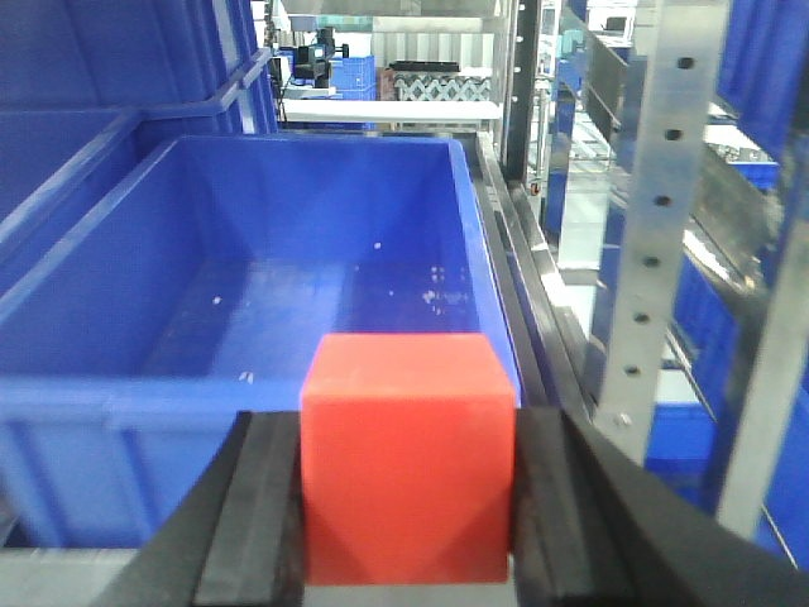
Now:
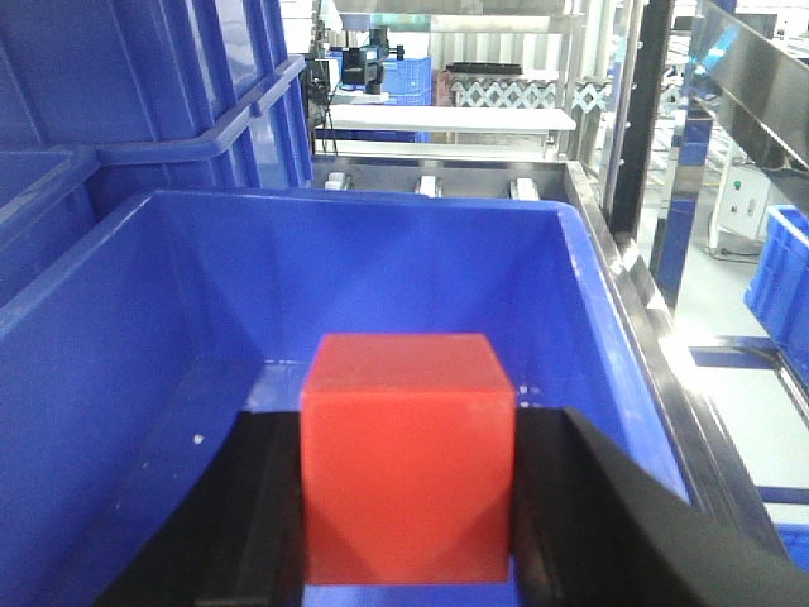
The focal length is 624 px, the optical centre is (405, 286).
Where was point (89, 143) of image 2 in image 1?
[132, 104]
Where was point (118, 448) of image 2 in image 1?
[165, 301]
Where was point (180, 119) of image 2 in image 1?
[194, 87]
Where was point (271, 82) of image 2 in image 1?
[249, 66]
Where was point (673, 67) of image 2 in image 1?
[551, 57]
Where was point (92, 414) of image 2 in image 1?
[153, 272]
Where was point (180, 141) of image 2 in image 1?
[194, 102]
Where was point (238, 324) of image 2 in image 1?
[236, 233]
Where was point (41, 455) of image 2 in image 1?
[130, 286]
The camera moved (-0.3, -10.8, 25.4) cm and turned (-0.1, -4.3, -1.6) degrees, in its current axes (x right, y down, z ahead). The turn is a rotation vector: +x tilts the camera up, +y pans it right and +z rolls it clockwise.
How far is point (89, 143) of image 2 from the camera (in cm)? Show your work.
Same point in image 1: (132, 104)
Lens distortion: small
Corrected for the turn = (132, 104) rotated by (0.1, 4.3, 1.6) degrees = (191, 101)
Disparity in x = 191 - 89 = 102 px
Pixels from centre = 191 - 405 = -214 px
Depth = (focal length * move right - pixels from centre * move ahead) / disparity = (624 * (-0.3) - (-214) * 25.4) / 102 = (-187.2 - (-5435.6)) / 102 = 5248.4 / 102 = 51.5 cm
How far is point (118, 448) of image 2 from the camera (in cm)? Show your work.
Same point in image 1: (165, 301)
Lens distortion: small
Corrected for the turn = (165, 301) rotated by (0.1, 4.3, 1.6) degrees = (217, 294)
Disparity in y = 294 - 448 = -154 px
Pixels from centre = 294 - 286 = 8 px
Depth = (focal length * move down - pixels from centre * move ahead) / disparity = (624 * (-10.8) - 8 * 25.4) / (-154) = (-6739.2 - 203.2) / (-154) = -6942.4 / (-154) = 45.1 cm
